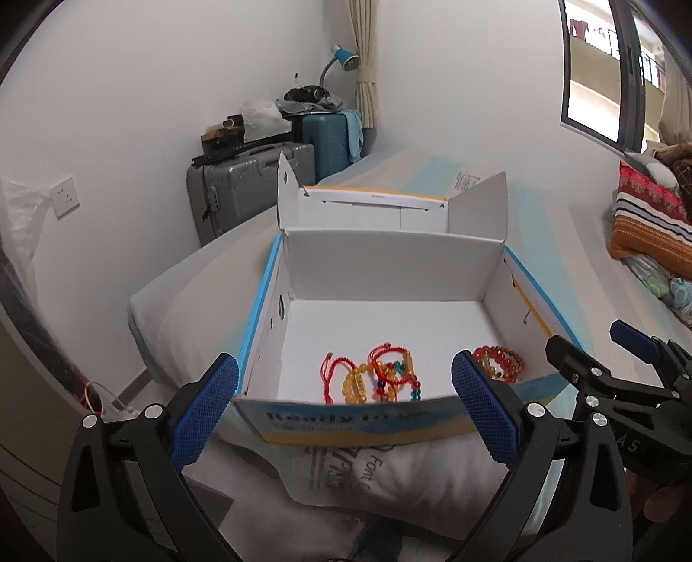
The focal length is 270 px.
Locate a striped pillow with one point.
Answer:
[649, 225]

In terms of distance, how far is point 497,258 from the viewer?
1.216ft

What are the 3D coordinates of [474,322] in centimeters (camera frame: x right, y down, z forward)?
(20.8, 6.1, 38.5)

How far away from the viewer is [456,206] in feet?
1.75

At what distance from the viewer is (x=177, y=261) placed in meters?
0.84

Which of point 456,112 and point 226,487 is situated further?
point 456,112

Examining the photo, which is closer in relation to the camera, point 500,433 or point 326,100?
point 500,433

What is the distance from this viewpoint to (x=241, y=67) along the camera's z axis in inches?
28.89

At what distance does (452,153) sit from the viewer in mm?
1165

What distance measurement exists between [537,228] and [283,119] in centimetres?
99.3

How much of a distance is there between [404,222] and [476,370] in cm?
52.1

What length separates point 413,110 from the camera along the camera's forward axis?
3.718ft

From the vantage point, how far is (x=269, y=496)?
55.3 centimetres

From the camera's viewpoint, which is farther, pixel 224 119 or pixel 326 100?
pixel 326 100

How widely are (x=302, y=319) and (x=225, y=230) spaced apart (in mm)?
572

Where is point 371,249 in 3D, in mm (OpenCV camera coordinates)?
(38, -47, 361)

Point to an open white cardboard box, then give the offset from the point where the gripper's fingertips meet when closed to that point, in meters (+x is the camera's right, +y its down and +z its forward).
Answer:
(389, 264), offset (0.065, -0.063, 0.245)

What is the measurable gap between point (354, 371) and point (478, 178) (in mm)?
1126

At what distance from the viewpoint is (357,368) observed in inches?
12.25

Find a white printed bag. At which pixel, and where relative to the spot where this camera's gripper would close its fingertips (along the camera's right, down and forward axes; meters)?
(372, 471), offset (0.032, 0.176, 0.112)
